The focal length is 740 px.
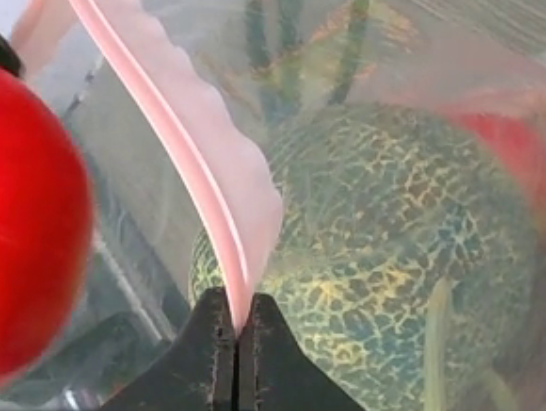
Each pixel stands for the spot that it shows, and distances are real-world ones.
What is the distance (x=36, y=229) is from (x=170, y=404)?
5.9cm

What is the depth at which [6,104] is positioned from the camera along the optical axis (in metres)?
0.140

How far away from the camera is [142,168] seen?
0.640m

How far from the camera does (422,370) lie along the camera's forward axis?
0.211 m

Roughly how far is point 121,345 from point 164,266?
0.239 ft

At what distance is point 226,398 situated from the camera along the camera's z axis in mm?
90

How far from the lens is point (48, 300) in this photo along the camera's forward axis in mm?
139

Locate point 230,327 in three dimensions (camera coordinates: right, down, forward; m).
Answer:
(-0.007, 0.020, 0.120)

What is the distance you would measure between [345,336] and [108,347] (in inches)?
16.28

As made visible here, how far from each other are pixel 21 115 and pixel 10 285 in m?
0.033

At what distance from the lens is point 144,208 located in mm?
630

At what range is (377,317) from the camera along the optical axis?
0.691 feet

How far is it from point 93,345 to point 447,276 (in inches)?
16.54

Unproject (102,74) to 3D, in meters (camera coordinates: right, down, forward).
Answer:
(-0.164, -0.125, 0.706)

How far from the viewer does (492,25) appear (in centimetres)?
43.9

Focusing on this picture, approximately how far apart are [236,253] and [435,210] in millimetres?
111

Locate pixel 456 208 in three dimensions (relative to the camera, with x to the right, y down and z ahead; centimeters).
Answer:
(5.5, 0.1, 22.3)

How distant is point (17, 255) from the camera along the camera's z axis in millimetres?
131
